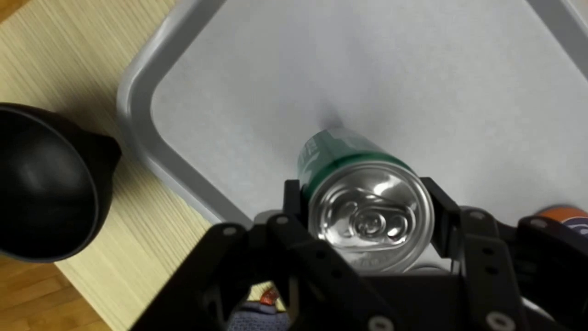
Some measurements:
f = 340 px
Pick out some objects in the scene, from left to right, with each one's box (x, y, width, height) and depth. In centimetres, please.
1. black bowl: [0, 103, 121, 159], 28.9 cm
2. gray tray: [118, 0, 470, 225], 25.2 cm

